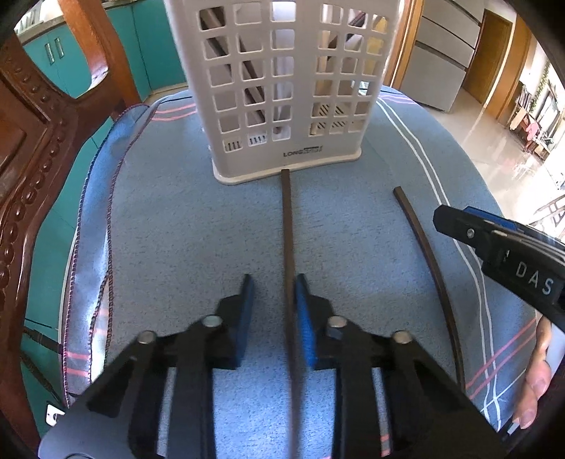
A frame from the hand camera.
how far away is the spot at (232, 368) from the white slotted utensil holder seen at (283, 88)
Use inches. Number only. 5.6
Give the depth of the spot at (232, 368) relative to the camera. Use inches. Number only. 2.6
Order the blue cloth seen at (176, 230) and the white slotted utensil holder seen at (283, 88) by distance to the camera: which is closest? white slotted utensil holder
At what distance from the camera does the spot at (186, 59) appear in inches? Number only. 3.2
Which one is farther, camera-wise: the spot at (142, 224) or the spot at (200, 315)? spot at (142, 224)
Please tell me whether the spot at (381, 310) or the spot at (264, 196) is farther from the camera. spot at (264, 196)
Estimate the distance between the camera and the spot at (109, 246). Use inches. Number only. 5.1
